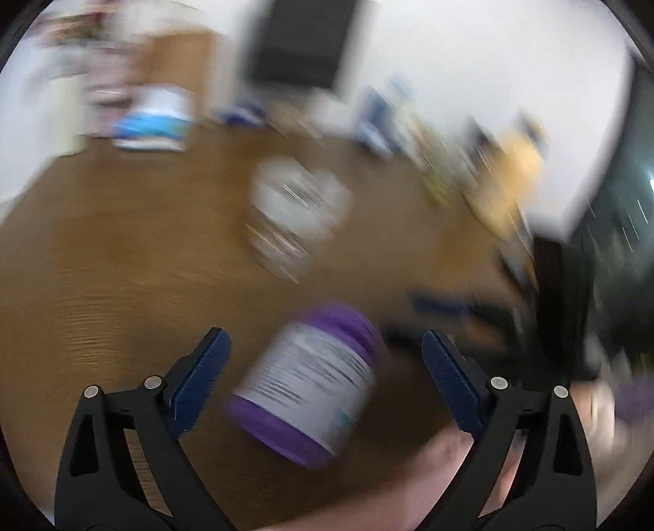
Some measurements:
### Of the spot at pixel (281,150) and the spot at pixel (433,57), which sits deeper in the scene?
the spot at pixel (433,57)

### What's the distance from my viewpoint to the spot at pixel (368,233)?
0.356 meters

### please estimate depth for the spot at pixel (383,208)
0.430 meters

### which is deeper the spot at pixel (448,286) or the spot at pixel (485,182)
the spot at pixel (485,182)

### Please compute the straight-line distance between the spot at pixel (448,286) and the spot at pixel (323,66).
0.562 meters

